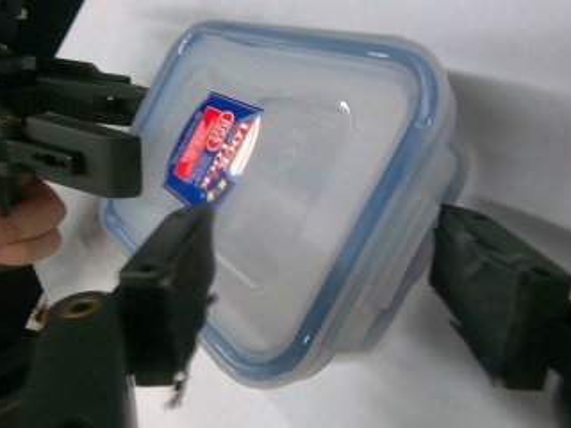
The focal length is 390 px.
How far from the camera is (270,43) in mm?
121

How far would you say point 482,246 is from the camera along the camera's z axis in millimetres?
74

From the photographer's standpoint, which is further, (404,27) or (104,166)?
(404,27)

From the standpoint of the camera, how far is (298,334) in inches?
3.47

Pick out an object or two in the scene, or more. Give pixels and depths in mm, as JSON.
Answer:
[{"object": "label", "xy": [215, 150], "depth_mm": 122}, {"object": "container", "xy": [300, 188], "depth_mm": 98}]

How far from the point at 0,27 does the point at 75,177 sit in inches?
4.77

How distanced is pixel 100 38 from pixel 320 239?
0.37 meters

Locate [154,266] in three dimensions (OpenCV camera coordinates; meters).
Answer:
(-0.024, 0.010, 0.070)

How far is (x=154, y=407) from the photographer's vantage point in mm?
179

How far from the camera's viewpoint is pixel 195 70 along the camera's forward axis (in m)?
0.15

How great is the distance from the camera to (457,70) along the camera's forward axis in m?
0.14

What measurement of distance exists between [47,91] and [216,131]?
11.8 cm

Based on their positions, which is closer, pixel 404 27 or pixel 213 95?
pixel 213 95

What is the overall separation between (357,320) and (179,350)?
4.2 cm

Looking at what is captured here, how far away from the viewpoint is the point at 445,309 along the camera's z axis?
116 millimetres

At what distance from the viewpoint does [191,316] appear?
8.0 cm

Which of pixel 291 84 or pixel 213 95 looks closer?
pixel 291 84

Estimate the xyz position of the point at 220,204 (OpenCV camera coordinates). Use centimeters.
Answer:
(-1.9, -0.3, 11.4)
